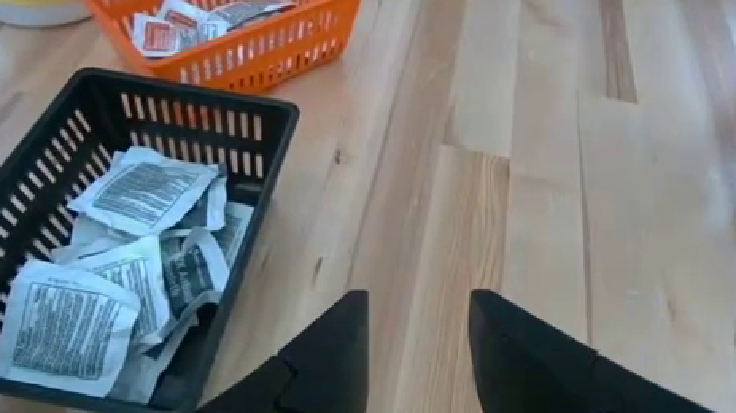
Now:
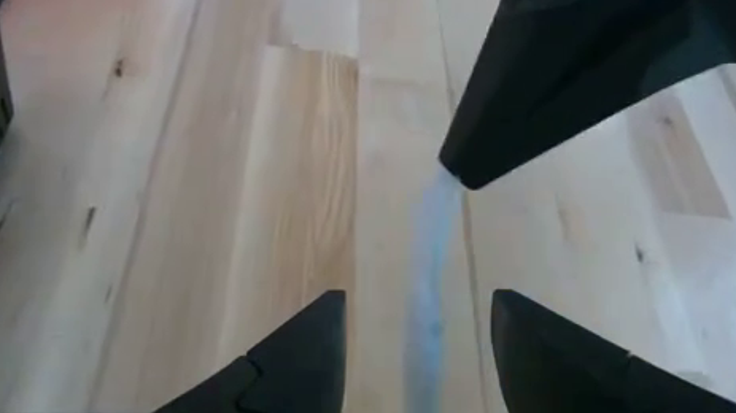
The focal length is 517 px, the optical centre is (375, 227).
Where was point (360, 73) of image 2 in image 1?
[511, 172]
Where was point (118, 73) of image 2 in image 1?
[337, 161]
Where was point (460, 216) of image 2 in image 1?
[583, 297]
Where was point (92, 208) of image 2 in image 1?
[320, 258]
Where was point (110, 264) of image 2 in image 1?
[331, 300]
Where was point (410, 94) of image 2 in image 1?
[550, 192]
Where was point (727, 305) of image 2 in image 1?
out of view
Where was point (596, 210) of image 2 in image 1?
[702, 305]
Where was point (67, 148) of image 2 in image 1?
[304, 214]
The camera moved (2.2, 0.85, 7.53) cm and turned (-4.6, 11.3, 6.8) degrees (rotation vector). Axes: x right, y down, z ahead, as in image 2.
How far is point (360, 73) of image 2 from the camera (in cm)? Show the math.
Same point in image 1: (511, 172)
Lens distortion: small
Corrected for the turn = (511, 172) rotated by (4.6, -11.3, -6.8) degrees = (398, 122)
Shift in y = 122 - 73 = 49 px
Pixels from centre = 122 - 227 = -105 px
Depth = (focal length * move down - pixels from centre * move ahead) / shift = (517 * 0.85 - (-105) * 7.53) / 49 = (439.45 - (-790.65)) / 49 = 1230.1 / 49 = 25.1 cm
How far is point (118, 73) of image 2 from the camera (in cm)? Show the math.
Same point in image 1: (337, 161)
Lens distortion: small
Corrected for the turn = (337, 161) rotated by (4.6, -11.3, -6.8) degrees = (220, 127)
Shift in x = 220 - 118 = 102 px
Pixels from centre = 220 - 375 = -155 px
Depth = (focal length * move right - pixels from centre * move ahead) / shift = (517 * 2.2 - (-155) * 7.53) / 102 = (1137.4 - (-1167.15)) / 102 = 2304.55 / 102 = 22.6 cm
